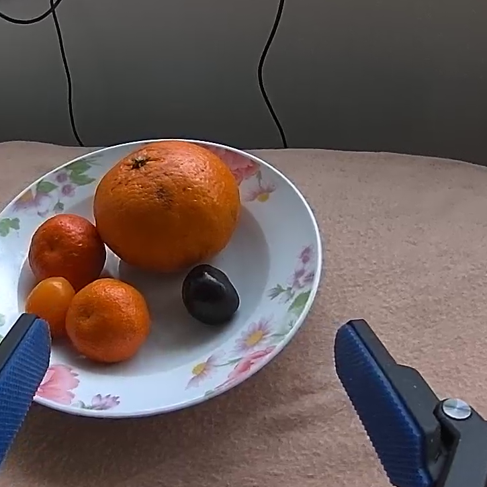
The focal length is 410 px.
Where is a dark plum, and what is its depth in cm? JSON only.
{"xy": [211, 297], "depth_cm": 17.9}
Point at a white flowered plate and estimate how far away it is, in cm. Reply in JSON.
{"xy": [188, 361], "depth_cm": 16.4}
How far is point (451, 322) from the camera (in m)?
0.17
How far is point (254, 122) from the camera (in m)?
0.43
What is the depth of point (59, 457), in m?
0.15
